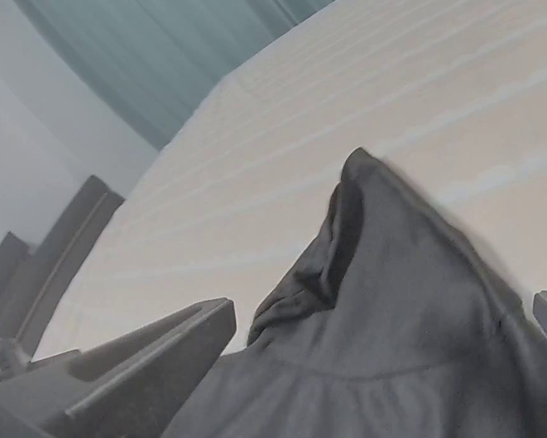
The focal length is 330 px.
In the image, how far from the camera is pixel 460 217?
170 mm

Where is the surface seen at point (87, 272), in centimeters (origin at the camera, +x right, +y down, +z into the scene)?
(-51.0, 15.8, 89.9)

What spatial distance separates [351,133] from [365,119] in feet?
0.068

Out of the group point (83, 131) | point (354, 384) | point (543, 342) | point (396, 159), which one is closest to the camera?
point (543, 342)

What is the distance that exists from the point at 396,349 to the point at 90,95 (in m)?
2.565

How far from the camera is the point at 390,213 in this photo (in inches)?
7.73

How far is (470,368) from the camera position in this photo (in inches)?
4.79

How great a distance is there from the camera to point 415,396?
0.135 metres

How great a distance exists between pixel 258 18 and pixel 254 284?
1.519m

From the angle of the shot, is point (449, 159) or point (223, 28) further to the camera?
point (223, 28)

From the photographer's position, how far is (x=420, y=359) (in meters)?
0.141

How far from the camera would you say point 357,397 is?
157mm

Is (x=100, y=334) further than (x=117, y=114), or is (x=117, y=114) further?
(x=117, y=114)

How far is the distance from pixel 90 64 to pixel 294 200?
2.377m

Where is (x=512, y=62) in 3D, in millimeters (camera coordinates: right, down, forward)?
(186, -119, 191)

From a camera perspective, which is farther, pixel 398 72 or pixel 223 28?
pixel 223 28

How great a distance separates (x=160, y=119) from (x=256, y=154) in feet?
6.610

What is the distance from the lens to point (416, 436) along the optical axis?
0.125 m

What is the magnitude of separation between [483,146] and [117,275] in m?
0.660

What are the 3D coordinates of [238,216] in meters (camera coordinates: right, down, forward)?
(-0.041, -0.002, 0.397)

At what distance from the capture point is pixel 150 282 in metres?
0.489

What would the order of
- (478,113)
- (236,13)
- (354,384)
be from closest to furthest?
(354,384) < (478,113) < (236,13)

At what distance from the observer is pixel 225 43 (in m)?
1.604
